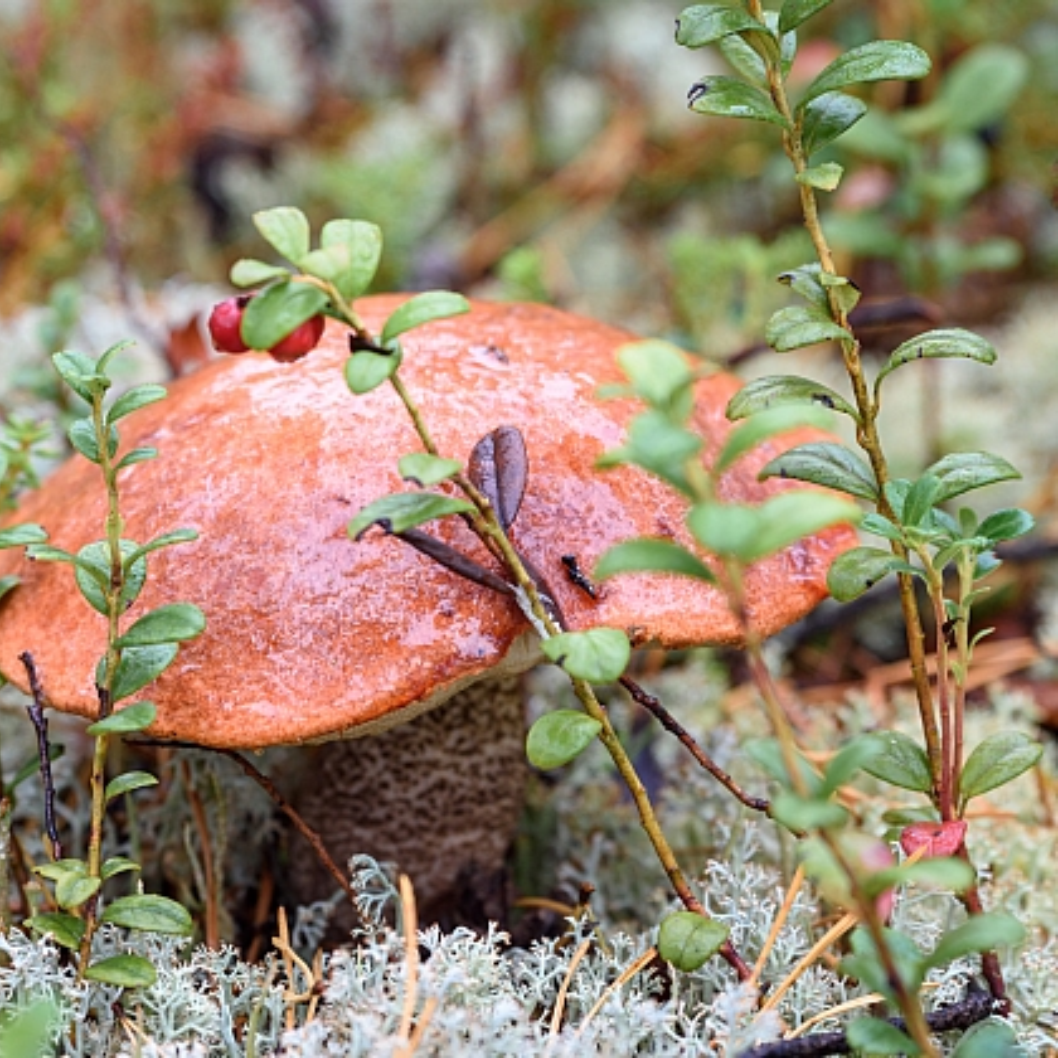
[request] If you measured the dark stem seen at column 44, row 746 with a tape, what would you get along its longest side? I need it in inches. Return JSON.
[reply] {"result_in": 1.2}
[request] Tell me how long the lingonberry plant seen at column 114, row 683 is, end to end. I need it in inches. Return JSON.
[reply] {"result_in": 3.6}
